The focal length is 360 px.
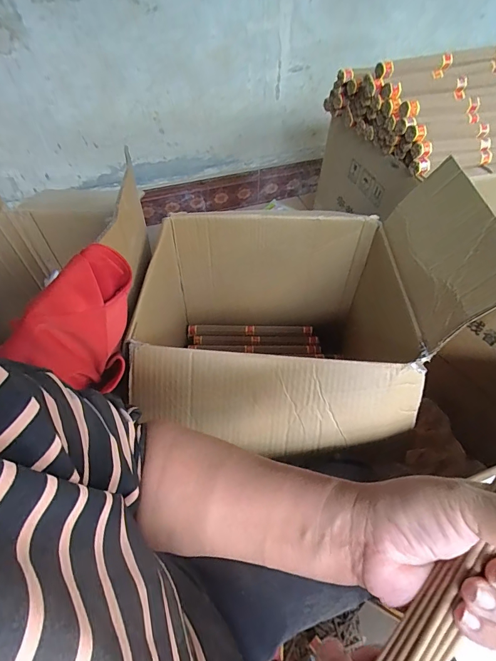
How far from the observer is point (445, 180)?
0.564 meters

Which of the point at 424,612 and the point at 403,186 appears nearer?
the point at 424,612

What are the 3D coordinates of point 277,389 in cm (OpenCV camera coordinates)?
(4.0, 8.2, 49.8)

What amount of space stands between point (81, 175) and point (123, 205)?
0.708 meters

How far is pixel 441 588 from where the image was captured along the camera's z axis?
0.184 metres

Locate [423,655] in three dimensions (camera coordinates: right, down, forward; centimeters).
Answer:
(8.6, 15.9, 17.5)

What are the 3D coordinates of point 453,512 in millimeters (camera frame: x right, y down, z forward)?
(105, 93, 184)

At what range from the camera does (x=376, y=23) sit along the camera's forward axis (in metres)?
1.104

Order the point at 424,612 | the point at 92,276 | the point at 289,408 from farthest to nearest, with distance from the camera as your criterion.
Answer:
the point at 289,408 → the point at 92,276 → the point at 424,612

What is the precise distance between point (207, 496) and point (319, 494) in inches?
2.99

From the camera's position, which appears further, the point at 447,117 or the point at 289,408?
the point at 447,117

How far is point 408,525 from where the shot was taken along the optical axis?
7.51 inches

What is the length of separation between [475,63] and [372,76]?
26.9 centimetres

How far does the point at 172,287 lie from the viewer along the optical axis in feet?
2.357

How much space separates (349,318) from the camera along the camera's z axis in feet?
2.767

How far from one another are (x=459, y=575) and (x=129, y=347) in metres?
0.437

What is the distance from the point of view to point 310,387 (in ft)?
1.622

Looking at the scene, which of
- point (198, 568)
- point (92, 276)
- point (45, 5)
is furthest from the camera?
point (45, 5)

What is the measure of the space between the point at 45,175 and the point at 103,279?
865mm

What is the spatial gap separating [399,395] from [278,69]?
3.593ft

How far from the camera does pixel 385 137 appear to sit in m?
0.805

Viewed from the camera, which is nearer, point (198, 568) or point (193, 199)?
point (198, 568)

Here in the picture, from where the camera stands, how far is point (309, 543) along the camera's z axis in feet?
0.715
